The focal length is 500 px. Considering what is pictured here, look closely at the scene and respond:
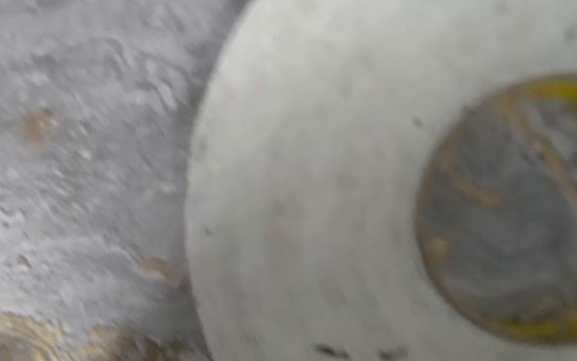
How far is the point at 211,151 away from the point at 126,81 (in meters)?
0.025

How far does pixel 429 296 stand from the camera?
9.9cm

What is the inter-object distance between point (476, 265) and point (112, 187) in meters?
0.071

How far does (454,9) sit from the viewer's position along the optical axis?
102mm

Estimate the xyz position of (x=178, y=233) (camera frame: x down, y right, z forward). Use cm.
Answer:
(1.0, -2.3, 10.5)

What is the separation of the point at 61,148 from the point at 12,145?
0.012m

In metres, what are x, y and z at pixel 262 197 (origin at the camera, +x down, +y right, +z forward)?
(0.003, -0.006, 0.097)

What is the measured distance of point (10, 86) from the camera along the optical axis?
0.102 metres

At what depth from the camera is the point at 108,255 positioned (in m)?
0.103

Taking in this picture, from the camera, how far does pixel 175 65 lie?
4.18 inches

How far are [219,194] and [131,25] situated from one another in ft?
0.128

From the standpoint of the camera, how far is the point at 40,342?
0.100 m

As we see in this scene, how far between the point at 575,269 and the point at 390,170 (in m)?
0.037

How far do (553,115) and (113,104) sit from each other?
0.262 ft

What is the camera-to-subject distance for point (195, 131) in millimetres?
97

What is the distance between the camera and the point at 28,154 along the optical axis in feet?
0.334

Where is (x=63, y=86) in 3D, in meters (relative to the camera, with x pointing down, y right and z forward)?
(-0.020, -0.048, 0.103)

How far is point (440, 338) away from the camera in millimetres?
99
